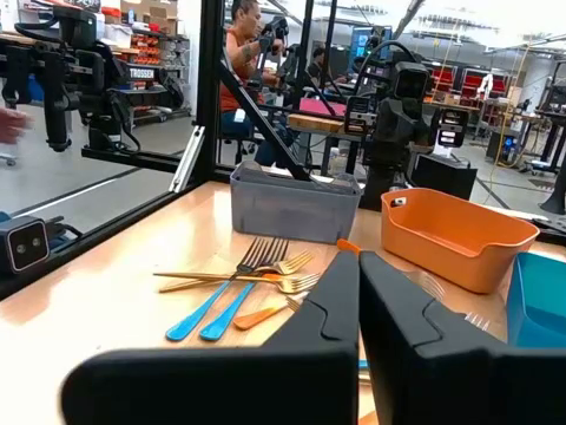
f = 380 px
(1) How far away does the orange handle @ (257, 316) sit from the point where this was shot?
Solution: 391 mm
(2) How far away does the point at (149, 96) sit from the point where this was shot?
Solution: 926 mm
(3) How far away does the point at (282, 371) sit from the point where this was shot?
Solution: 36 mm
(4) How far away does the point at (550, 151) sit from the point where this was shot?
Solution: 3953 mm
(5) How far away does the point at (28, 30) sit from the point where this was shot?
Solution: 707 mm
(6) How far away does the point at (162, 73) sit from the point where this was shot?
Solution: 1017 mm
